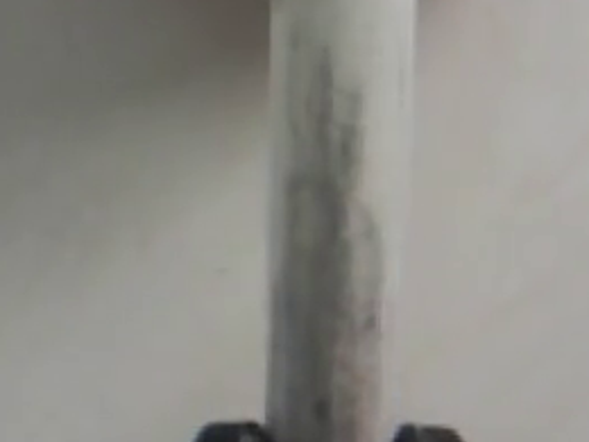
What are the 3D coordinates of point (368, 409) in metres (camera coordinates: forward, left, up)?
(0.108, -0.007, -0.018)

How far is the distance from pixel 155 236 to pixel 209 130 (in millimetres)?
30

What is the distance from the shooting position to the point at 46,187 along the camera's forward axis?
10.68 inches

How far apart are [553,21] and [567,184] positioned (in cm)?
4.3

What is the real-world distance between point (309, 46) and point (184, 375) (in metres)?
0.170

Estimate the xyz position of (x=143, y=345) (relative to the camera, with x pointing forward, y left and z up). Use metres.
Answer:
(0.266, 0.036, -0.029)

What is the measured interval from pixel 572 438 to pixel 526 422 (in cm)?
1.1

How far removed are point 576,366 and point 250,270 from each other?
0.083 m

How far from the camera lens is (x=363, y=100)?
104mm

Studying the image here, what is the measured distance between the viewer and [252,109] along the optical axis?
277 millimetres

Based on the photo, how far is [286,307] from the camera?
0.108 metres

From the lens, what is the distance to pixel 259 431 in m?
0.112

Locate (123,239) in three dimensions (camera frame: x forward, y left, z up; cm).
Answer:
(27.0, 4.1, -0.4)

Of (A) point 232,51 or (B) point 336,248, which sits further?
(A) point 232,51

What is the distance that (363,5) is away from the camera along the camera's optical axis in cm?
10.4

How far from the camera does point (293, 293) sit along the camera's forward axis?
0.354 feet

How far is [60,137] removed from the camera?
0.898ft

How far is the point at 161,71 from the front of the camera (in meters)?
0.278
